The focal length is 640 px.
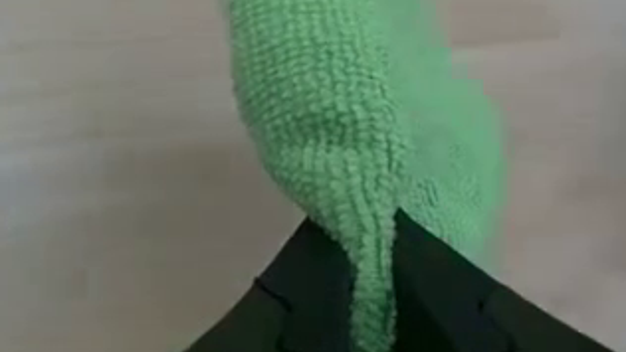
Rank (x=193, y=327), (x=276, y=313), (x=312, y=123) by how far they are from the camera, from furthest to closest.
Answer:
(x=193, y=327) → (x=312, y=123) → (x=276, y=313)

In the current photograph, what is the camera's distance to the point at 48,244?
0.783ft

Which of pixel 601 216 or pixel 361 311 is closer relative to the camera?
pixel 361 311

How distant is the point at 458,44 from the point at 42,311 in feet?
0.778

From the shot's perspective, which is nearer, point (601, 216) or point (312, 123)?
point (312, 123)

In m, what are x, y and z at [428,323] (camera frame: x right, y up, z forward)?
(0.012, -0.016, 0.071)

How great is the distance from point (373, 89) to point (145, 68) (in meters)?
0.183

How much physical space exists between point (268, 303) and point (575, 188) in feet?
1.089

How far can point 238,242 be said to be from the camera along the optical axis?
0.272m

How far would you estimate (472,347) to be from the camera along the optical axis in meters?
0.063

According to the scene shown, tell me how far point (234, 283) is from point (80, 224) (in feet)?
0.219

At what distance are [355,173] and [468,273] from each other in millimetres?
24

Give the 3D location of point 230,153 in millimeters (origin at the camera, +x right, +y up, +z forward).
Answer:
(-35, 10, 274)

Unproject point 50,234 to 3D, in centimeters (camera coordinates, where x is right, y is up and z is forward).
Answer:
(-9.8, -2.2, 23.9)

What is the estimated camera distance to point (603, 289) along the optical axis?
0.366 meters

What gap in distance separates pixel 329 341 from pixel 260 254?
214 mm

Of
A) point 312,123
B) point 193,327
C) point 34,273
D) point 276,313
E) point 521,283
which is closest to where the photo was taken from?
point 276,313

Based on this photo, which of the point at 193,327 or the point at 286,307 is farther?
the point at 193,327

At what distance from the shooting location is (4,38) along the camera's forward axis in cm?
23.8

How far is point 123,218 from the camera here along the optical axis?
25.2 cm

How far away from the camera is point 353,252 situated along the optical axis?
0.291ft

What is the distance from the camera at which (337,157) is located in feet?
0.318

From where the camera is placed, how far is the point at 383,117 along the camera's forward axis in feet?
0.323
